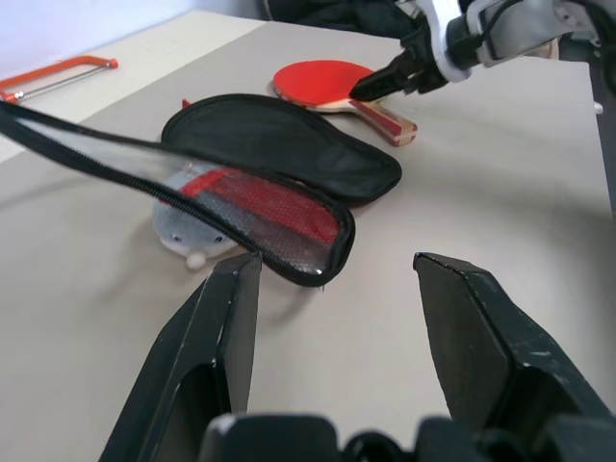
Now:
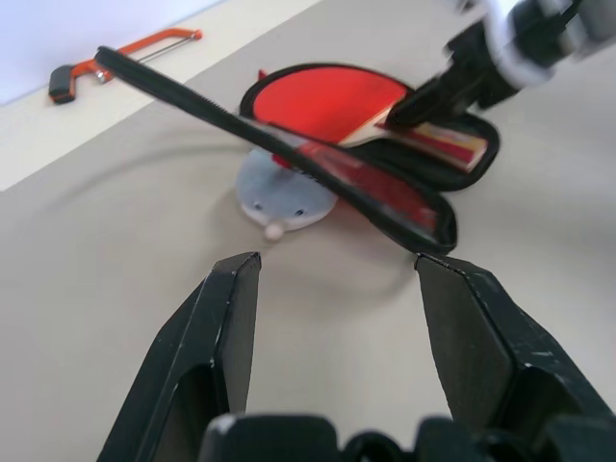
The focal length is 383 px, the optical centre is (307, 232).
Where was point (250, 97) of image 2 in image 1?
[173, 125]
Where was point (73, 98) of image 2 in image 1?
out of view
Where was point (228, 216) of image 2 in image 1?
[148, 247]
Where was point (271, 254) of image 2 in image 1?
[193, 284]
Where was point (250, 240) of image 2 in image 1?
[171, 271]
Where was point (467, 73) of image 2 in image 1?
moved
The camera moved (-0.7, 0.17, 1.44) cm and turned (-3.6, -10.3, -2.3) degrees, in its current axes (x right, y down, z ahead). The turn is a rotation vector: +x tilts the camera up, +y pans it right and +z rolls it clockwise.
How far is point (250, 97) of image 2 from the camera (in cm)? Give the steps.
In image 1: (173, 125)
Lens distortion: small
Corrected for the turn = (173, 125) rotated by (3.6, 10.3, 2.3) degrees = (249, 100)
Disparity in y = 100 − 97 = 3 px, too small to triangulate
Estimated depth ≈ 41.3 cm
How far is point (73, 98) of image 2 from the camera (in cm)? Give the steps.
In image 1: out of view, so can't triangulate
Estimated depth ≈ 49.5 cm
